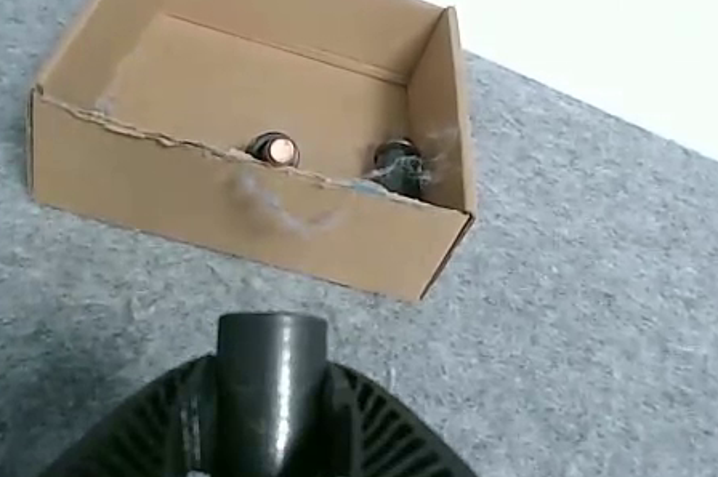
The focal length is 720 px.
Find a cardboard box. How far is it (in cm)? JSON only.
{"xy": [210, 42], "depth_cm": 36.1}
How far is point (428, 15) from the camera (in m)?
0.352
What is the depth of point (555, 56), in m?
0.430
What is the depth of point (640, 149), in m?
0.413
